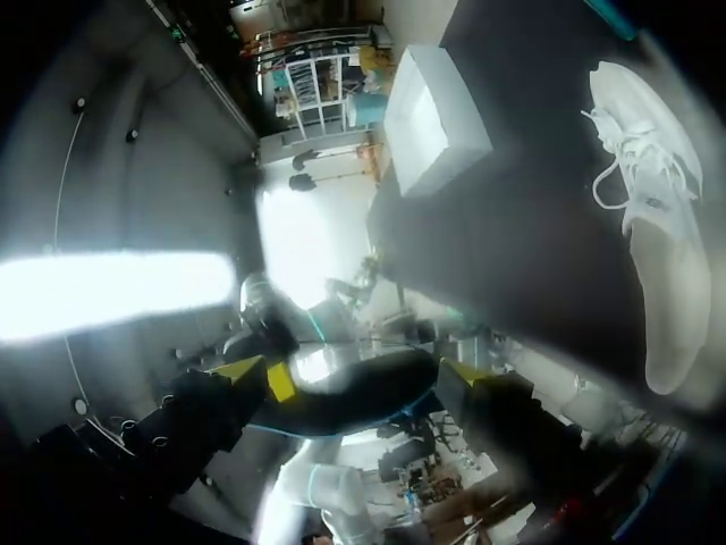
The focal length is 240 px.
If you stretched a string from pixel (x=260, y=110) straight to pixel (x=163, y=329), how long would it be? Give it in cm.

468.1 cm

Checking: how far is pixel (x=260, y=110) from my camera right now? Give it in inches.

159.8 in

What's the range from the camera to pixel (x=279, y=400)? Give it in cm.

21.4 cm

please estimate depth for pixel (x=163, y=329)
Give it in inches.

92.6 in

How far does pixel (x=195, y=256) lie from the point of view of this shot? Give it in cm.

320.3 cm

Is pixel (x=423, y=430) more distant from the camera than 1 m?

yes

